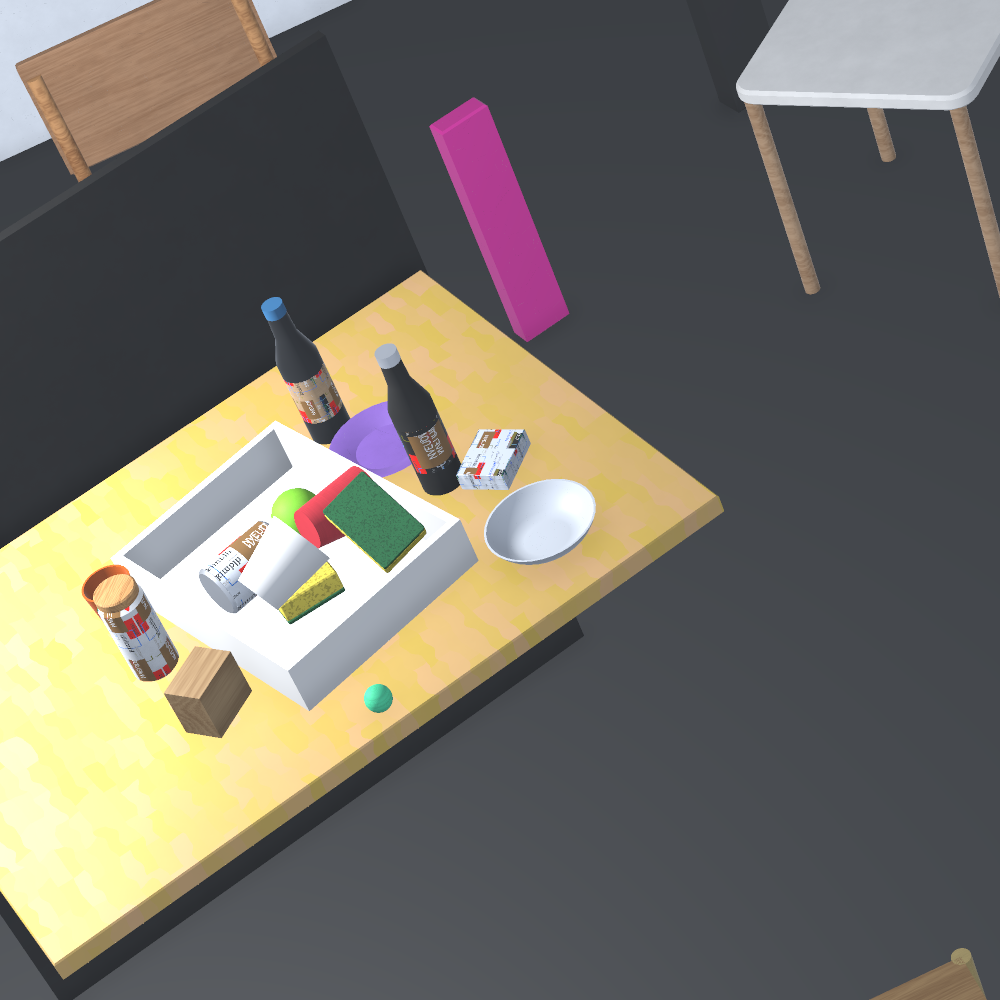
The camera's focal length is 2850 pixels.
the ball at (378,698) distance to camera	3.5 m
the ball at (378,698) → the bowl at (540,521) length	0.3 m
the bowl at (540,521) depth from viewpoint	3.7 m
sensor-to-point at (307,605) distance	3.7 m
